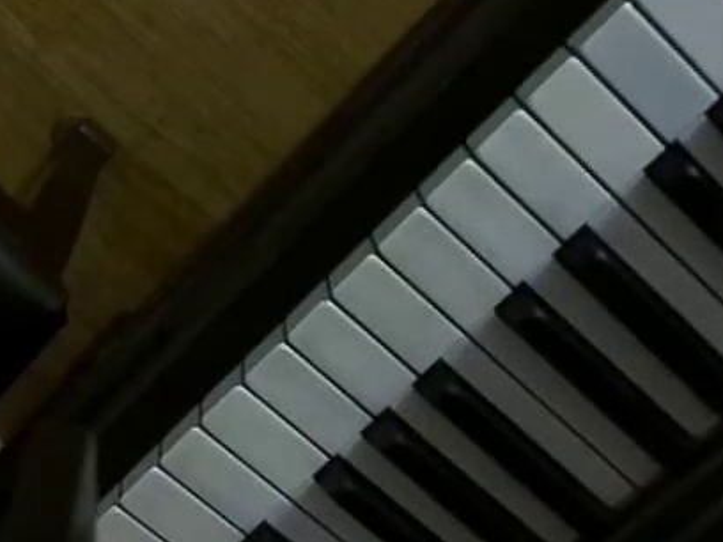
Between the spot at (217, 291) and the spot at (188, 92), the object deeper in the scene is the spot at (188, 92).
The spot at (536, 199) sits 46.8 centimeters from the camera.
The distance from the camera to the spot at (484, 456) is 50.3 centimeters.
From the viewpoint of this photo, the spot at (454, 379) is 48.9 centimeters away.
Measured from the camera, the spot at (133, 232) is 124.3 centimeters away.
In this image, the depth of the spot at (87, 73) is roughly 118.9 centimeters.
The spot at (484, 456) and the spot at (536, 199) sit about 10.3 centimeters from each other.
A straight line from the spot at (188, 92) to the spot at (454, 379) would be 76.9 centimeters long.
